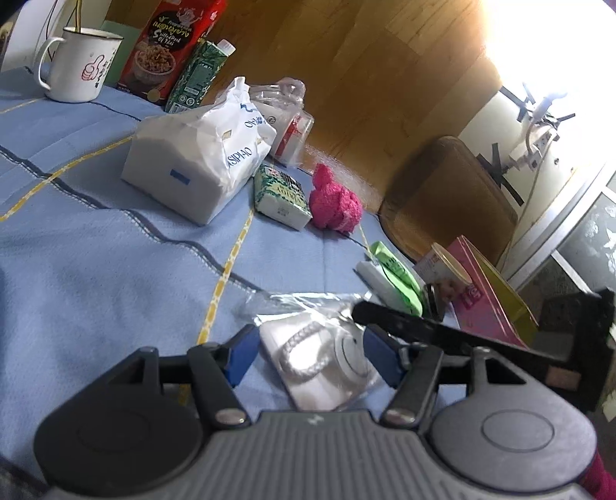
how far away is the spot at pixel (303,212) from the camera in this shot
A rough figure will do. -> It's about 11 inches away.
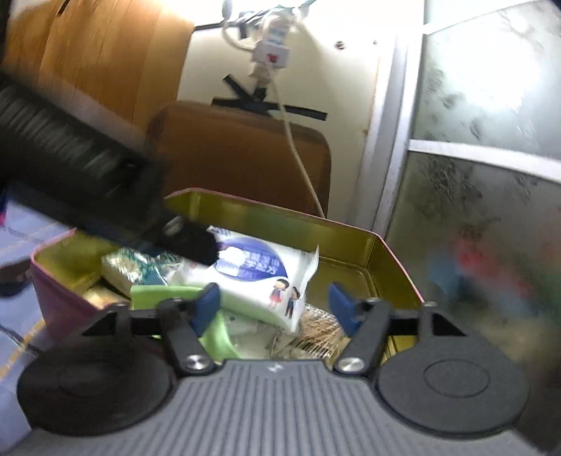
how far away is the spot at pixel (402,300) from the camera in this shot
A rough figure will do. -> It's about 9 inches away.
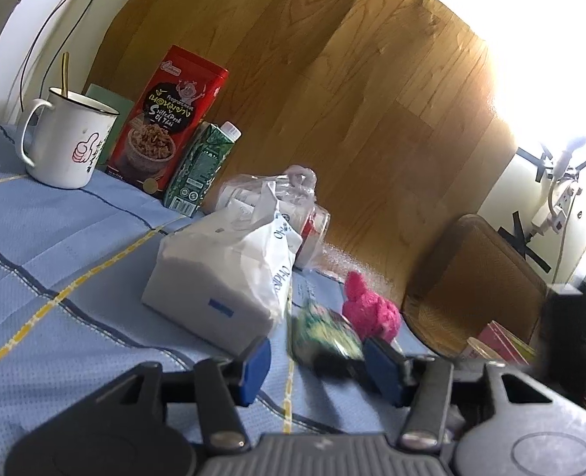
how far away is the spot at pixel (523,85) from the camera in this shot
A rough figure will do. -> It's about 19 inches away.
